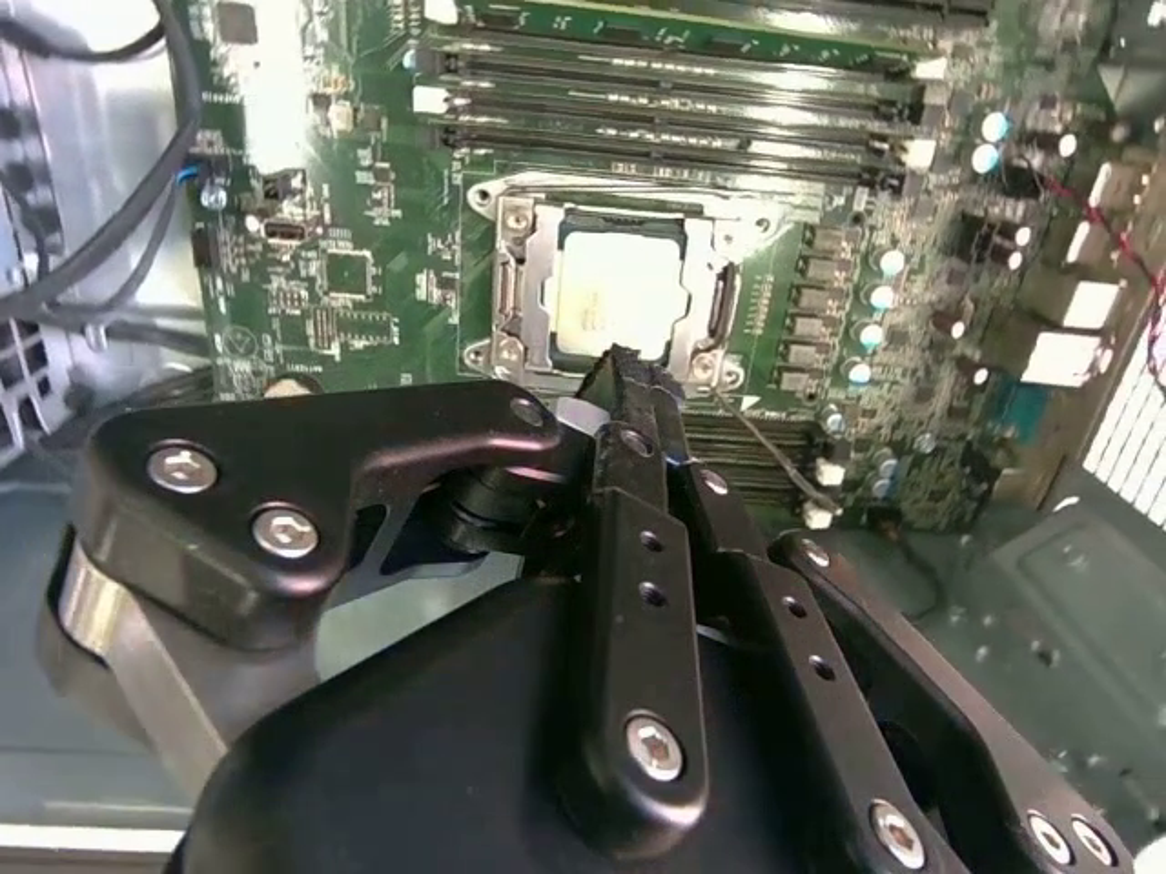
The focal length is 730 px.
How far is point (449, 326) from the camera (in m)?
0.257
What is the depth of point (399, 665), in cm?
6.8
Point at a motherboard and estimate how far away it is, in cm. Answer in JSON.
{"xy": [791, 201], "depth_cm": 23.9}
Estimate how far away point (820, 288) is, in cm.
24.8
